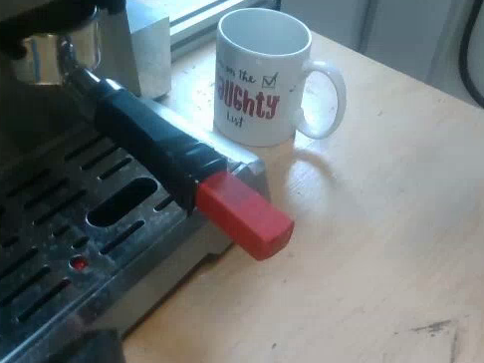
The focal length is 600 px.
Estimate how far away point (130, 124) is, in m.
0.304
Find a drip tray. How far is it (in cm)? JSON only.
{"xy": [55, 262], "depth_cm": 35.8}
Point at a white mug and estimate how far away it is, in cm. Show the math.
Pixel: (264, 72)
Edge pixels: (279, 11), (279, 144)
Size in pixels = 144 - 11 = 133 px
True size ≈ 11.7 cm
Distance from the camera = focal length * true size / size in pixels = 600 * 11.7 / 133 = 52.8 cm
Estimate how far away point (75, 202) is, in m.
0.394
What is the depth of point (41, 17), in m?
0.287
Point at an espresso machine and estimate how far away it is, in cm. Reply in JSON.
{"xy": [113, 54], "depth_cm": 45.0}
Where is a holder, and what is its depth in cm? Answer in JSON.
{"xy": [134, 122], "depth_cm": 30.4}
